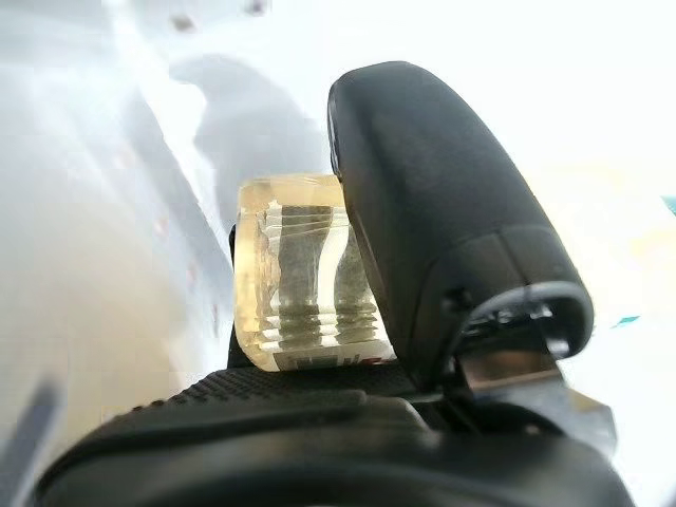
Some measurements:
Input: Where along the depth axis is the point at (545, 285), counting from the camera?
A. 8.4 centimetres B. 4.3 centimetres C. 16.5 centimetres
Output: B.
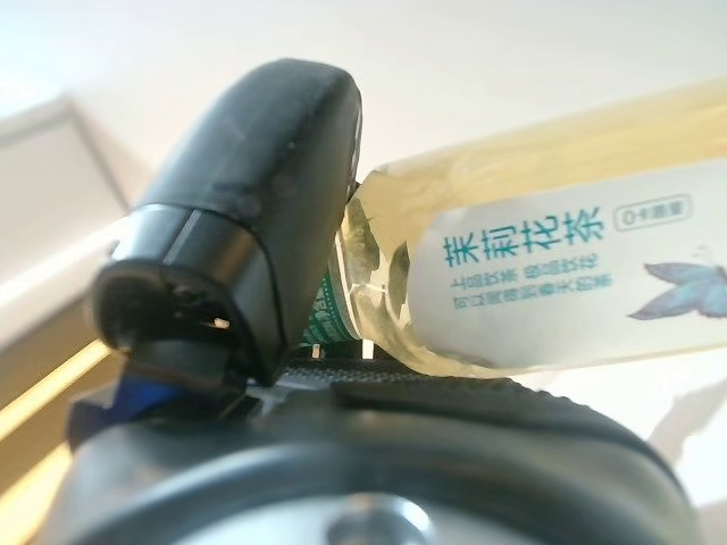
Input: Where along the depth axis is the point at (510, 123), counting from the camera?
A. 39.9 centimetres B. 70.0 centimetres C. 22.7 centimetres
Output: C.
